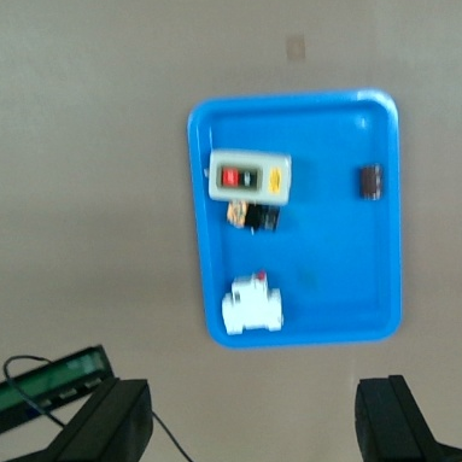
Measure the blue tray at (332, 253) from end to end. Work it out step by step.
True span ~ 33.1 cm
Endpoints: (290, 95), (307, 344)
Span in pixels = sqrt((307 - 290)**2 + (344 - 95)**2) = 250 px
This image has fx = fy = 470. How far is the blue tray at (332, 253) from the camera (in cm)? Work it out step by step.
Distance = focal length * true span / span in pixels = 470 * 33.1 / 250 = 62.2 cm
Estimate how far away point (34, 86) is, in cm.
60.5
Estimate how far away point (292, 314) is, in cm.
66.2
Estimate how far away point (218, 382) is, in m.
0.69
